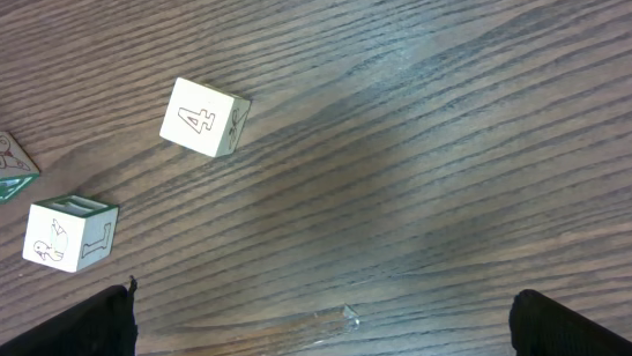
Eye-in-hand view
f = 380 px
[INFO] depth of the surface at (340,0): 193 mm
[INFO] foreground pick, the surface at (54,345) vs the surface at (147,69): the surface at (54,345)
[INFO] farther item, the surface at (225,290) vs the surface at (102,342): the surface at (225,290)
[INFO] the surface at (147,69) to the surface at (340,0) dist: 113 mm
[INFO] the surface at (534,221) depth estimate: 197 mm
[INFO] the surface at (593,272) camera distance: 197 mm
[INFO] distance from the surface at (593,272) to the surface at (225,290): 206 mm
